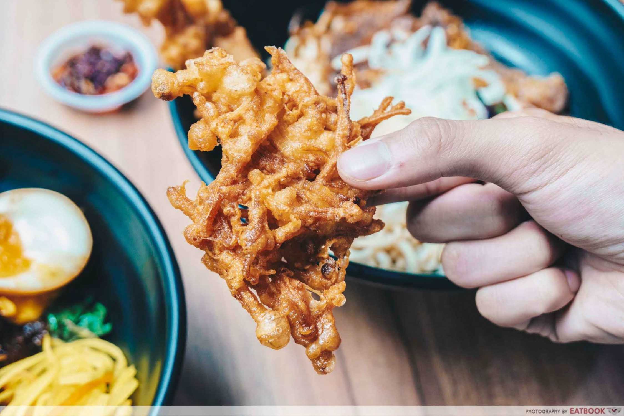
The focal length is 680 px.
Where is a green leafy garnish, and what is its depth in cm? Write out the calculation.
Position in the image: (79, 321)
Edge pixels: (48, 326), (105, 318)
Size in the image = √((105 − 48)² + (326 − 318)²) = 58 px
Physical size ≈ 2.6 cm
Depth = focal length × physical size ÷ size in the image = 680 × 2.6 ÷ 58 = 30.5 cm
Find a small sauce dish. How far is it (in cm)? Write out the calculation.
Position in the image: (80, 45)
Edge pixels: (35, 63), (157, 60)
Size in the image = √((157 − 35)² + (63 − 60)²) = 122 px
Physical size ≈ 7.2 cm
Depth = focal length × physical size ÷ size in the image = 680 × 7.2 ÷ 122 = 40.1 cm
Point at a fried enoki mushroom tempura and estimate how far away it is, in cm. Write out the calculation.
Position in the image: (276, 191)
Edge pixels: (249, 59), (316, 371)
Size in the image = √((316 − 249)² + (371 − 59)²) = 319 px
Physical size ≈ 11.9 cm
Depth = focal length × physical size ÷ size in the image = 680 × 11.9 ÷ 319 = 25.4 cm
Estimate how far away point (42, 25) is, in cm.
41.6
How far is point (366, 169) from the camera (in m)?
0.256
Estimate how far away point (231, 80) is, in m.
0.249
